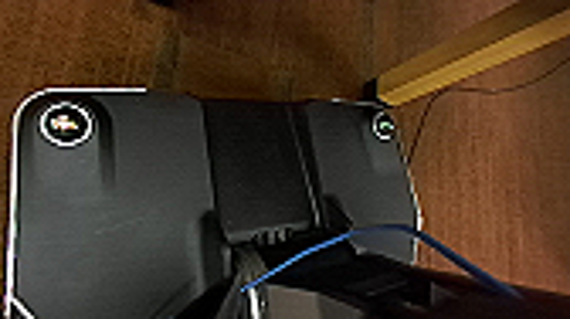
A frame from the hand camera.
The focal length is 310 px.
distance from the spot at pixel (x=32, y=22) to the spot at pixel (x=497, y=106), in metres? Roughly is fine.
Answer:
I get 1.74 m.
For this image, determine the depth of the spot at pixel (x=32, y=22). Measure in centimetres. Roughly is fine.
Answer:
It's roughly 61 cm from the lens.
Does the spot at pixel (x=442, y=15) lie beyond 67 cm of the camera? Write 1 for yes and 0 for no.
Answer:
1
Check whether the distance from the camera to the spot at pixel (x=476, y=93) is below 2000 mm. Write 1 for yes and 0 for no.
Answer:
1
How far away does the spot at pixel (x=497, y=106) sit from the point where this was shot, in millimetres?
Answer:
The spot at pixel (x=497, y=106) sits about 1467 mm away.
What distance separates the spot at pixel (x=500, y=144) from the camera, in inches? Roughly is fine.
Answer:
Its depth is about 56 in.
